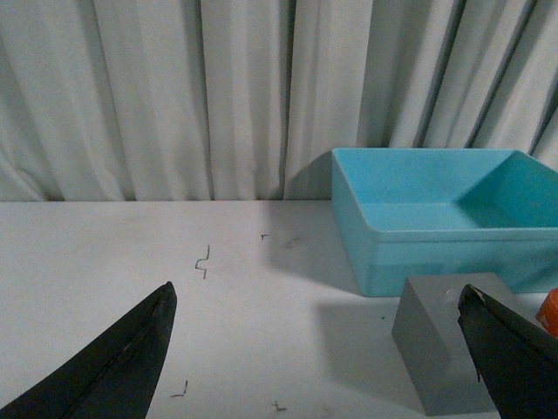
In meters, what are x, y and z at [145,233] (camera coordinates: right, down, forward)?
(-0.202, 0.029, 0.525)

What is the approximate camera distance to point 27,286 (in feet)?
1.399

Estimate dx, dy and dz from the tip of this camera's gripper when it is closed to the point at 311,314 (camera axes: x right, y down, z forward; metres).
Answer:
(0.029, 0.093, 0.295)

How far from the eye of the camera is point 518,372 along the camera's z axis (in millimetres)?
78

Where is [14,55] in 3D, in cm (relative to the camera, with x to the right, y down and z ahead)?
(-34.6, -20.8, 45.3)

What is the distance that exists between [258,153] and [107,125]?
23.4 cm

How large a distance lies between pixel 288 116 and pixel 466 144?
305 mm

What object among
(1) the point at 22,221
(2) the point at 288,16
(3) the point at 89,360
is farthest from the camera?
(1) the point at 22,221

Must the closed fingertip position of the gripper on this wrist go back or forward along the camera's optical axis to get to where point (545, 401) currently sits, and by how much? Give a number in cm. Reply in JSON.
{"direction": "back", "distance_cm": 3.0}

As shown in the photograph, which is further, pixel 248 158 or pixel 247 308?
pixel 248 158

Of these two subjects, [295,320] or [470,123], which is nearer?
[295,320]

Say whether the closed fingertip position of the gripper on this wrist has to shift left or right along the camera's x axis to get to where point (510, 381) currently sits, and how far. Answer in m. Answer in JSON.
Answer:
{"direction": "right", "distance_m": 0.045}

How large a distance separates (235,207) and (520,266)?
1.350 ft

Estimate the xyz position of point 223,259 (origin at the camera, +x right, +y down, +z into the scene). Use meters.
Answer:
(-0.076, 0.062, 0.478)

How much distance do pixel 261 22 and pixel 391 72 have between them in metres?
0.204

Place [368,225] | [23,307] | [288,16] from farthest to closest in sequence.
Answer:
[288,16]
[23,307]
[368,225]

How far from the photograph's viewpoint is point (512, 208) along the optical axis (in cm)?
57.4

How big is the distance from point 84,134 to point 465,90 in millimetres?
575

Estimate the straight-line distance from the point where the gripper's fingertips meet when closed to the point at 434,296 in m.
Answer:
0.249

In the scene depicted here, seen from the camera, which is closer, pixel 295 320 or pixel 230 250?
pixel 295 320

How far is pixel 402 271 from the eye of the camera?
0.391m

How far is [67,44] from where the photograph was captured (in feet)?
1.486

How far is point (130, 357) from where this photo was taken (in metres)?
0.075

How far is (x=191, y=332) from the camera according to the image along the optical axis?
37.2 cm

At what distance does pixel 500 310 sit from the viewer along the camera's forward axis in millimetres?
86

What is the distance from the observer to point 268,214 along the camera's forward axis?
0.580m
